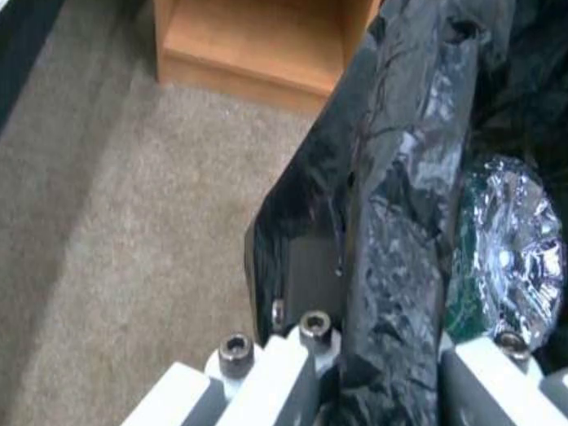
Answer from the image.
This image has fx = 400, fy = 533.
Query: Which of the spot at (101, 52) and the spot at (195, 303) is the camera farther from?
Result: the spot at (101, 52)
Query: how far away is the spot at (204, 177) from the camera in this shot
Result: 74.3 cm
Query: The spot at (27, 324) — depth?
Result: 57.2 cm
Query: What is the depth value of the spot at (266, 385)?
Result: 7.7 cm
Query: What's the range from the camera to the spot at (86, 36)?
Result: 83.0 cm
